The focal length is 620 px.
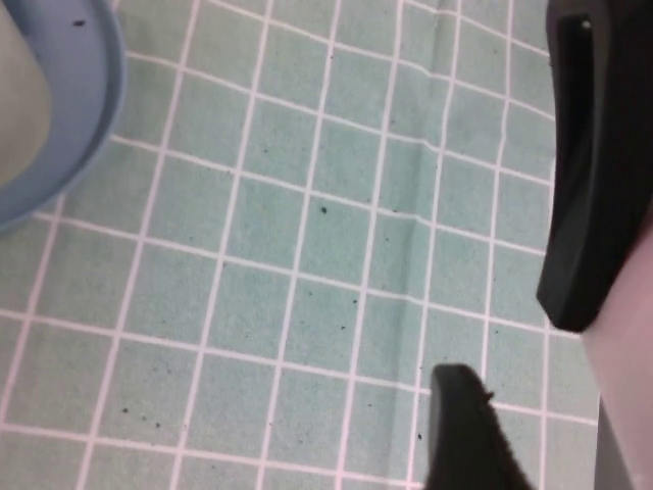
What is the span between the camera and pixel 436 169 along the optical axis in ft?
1.207

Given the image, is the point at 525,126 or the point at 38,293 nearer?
the point at 38,293

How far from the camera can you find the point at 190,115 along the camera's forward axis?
324mm

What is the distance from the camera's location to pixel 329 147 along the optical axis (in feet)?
1.140

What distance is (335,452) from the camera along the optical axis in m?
0.309

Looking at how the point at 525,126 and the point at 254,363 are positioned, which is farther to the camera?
the point at 525,126

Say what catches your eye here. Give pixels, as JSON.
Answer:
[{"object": "cup wall", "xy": [629, 409]}]

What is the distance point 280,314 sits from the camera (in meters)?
0.316

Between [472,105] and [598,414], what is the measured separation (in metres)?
0.200

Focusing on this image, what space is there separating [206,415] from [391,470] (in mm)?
98

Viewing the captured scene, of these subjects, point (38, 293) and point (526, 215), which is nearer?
point (38, 293)

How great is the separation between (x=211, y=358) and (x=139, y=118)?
0.126 meters

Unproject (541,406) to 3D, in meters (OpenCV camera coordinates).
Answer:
(0.121, 0.089, 0.356)

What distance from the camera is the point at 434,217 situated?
36.0cm

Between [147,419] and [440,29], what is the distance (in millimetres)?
285

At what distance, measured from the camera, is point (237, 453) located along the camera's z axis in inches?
11.55

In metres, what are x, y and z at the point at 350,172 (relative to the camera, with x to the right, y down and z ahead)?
(0.013, -0.044, 0.349)

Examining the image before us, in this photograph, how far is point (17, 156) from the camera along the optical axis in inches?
8.88
